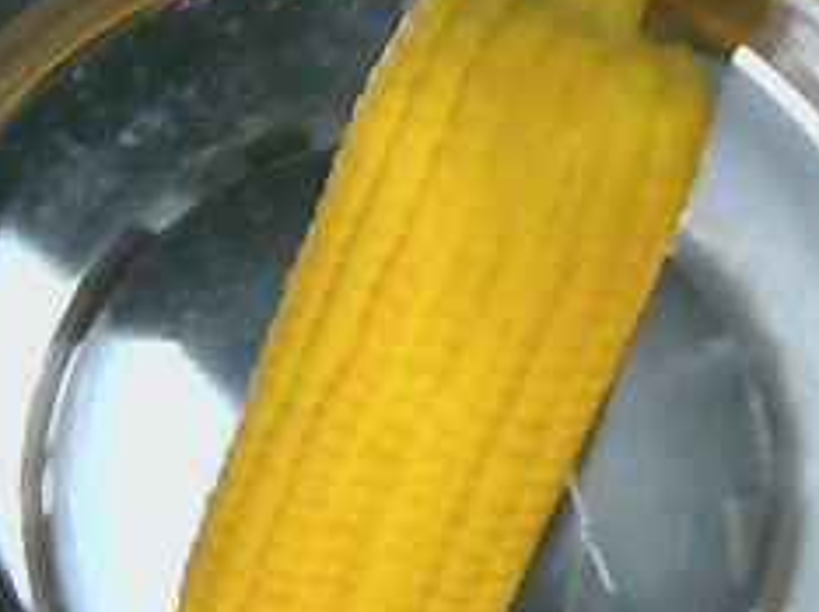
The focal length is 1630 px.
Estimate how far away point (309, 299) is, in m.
0.228
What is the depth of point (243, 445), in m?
0.235
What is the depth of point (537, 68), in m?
0.217
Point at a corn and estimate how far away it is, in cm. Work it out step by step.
Location: (512, 169)
Endpoints: (257, 379), (557, 496)
Apparent span = √((557 − 257)² + (496 − 379)²) = 322 px
Real span ≈ 4.6 cm
Depth = focal length × real span / apparent span = 1630 × 4.6 / 322 = 23.3 cm
